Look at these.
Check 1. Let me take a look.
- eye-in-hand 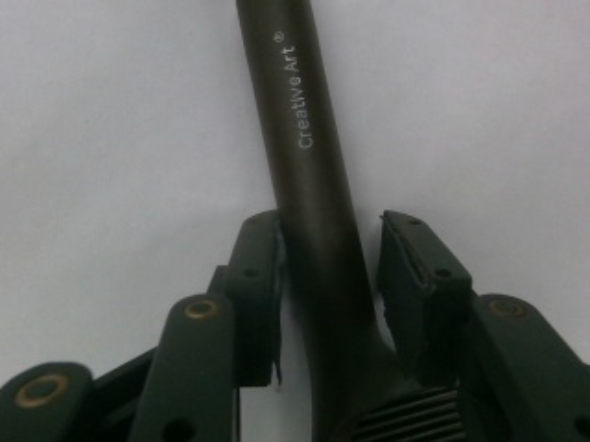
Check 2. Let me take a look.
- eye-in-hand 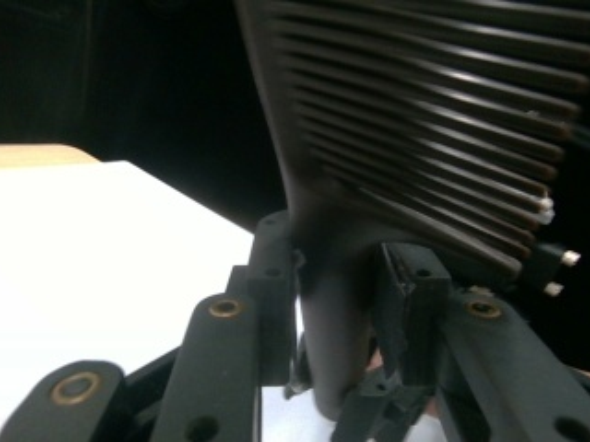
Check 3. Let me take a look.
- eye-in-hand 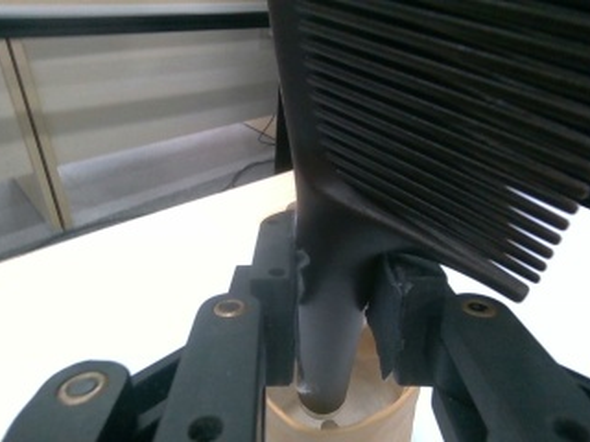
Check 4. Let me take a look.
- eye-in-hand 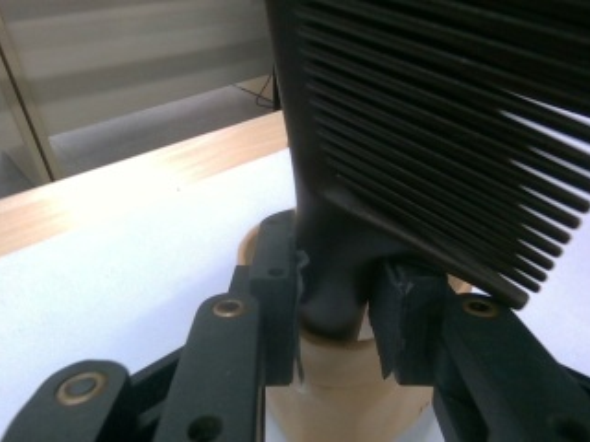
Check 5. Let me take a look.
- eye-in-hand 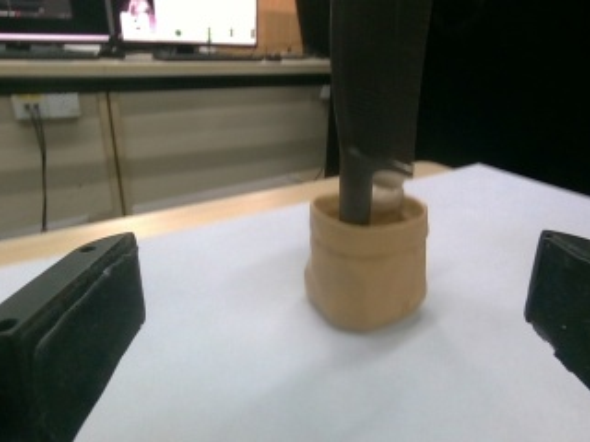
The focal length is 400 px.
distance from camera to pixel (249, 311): 28 cm.
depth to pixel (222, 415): 20 cm.
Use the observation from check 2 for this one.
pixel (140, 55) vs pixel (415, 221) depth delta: 112 cm.
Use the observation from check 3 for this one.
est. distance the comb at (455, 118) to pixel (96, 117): 145 cm.
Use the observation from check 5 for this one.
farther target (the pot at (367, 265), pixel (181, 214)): Pixel (181, 214).
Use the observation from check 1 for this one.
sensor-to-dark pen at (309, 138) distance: 8 cm.
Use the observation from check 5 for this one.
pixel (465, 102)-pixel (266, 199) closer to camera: Pixel (266, 199).
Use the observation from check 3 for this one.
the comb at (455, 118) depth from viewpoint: 6 cm.
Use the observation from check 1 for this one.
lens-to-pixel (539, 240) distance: 11 cm.
